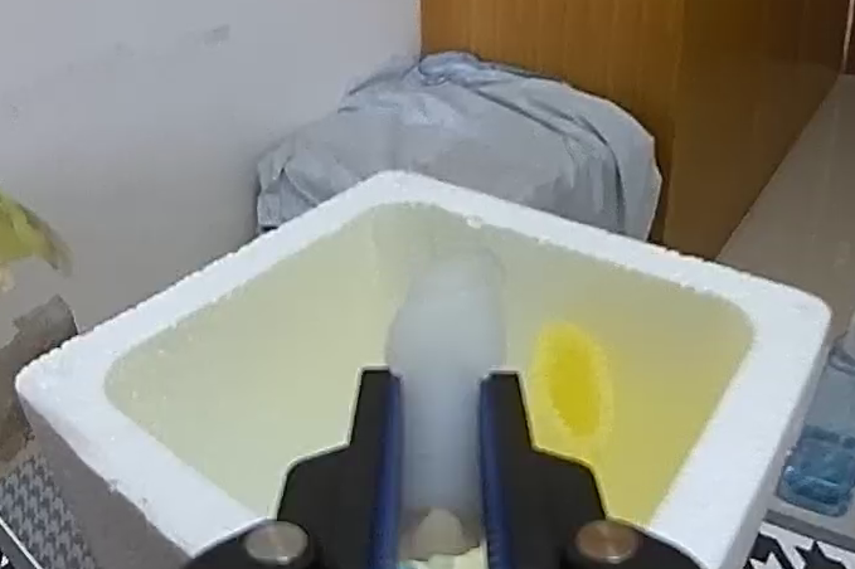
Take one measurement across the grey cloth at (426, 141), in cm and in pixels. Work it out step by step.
True size ~ 67.1 cm
Opposite edges: (286, 138), (654, 147)
Apparent size = sqrt((654 - 286)**2 + (147 - 138)**2) = 368 px
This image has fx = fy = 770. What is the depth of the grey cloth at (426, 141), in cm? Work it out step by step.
Depth = focal length * true size / apparent size = 770 * 67.1 / 368 = 140.4 cm
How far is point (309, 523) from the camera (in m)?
0.09
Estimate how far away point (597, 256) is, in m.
0.25
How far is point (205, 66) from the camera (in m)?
1.22
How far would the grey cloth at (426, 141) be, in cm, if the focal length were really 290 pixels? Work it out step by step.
Depth = focal length * true size / apparent size = 290 * 67.1 / 368 = 52.9 cm
